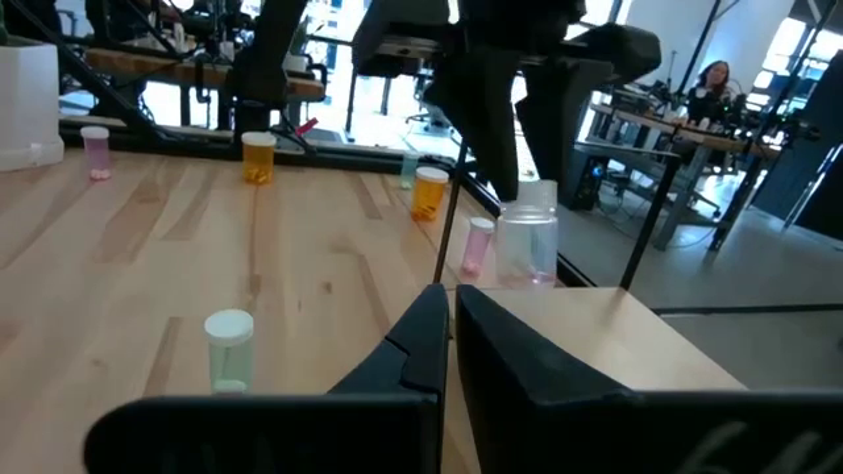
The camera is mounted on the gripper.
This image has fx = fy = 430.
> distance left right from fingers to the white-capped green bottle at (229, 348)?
left: 12.0 centimetres
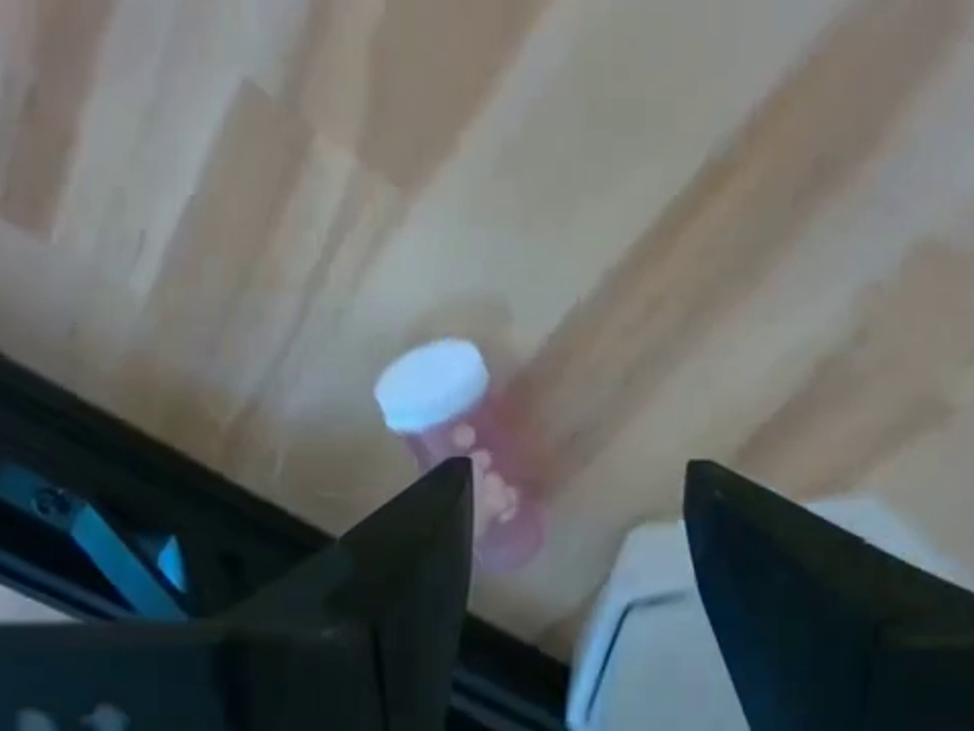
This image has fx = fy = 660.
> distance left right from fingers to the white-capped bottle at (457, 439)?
left: 2.9 centimetres
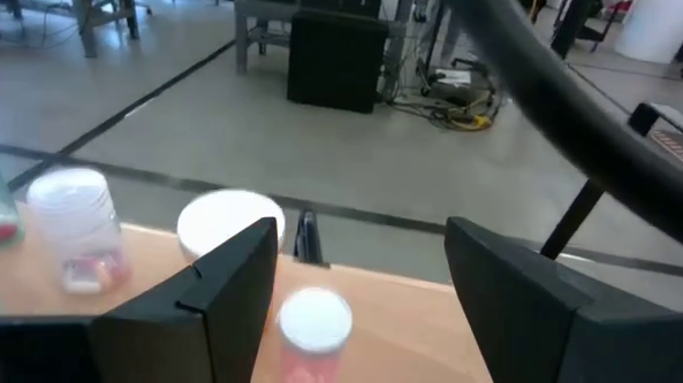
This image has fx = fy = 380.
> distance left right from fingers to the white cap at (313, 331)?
left: 1.8 centimetres
